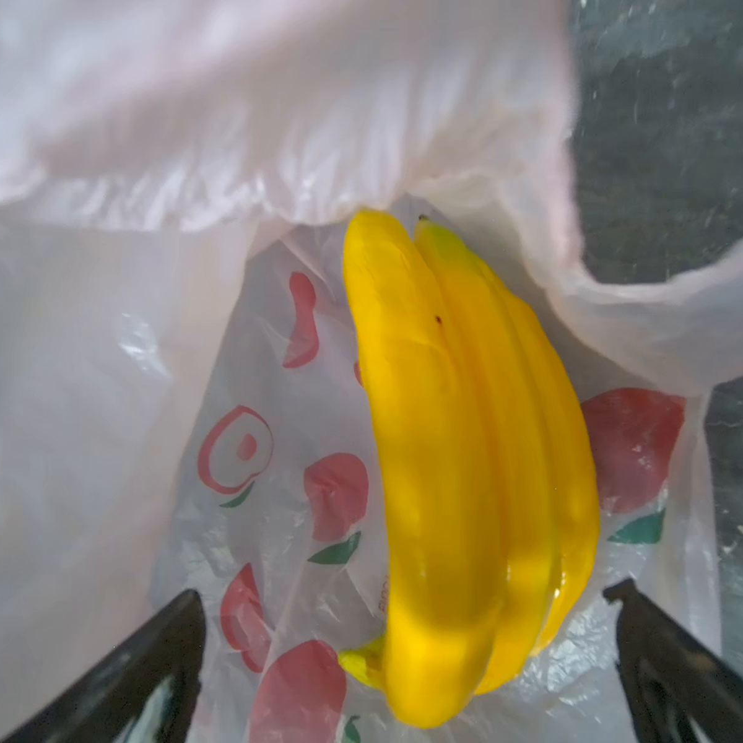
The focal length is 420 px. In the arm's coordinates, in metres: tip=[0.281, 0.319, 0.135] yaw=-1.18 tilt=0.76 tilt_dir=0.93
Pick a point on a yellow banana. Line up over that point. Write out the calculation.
Yellow banana: at (428, 421)
Going straight down, the gripper lands at: (529, 525)
Offset right in the picture ≈ -0.005 m
Offset up in the picture ≈ 0.041 m
Picture right, in the arm's axes = (cos(yaw), sin(yaw)) = (cos(-1.18), sin(-1.18)) = (0.381, -0.925)
Picture up, in the arm's axes = (-sin(yaw), cos(yaw)) = (0.925, 0.381)
Move = offset right × picture right + offset up × picture up = -0.005 × (0.381, -0.925) + 0.041 × (0.925, 0.381) = (0.036, 0.020) m
Target = tip + move = (0.281, 0.319) + (0.036, 0.020) = (0.317, 0.339) m
Length of the move = √(0.036² + 0.020²) = 0.041 m
Lined up before the move (within 0.02 m)? 0.041 ≥ 0.02, so no
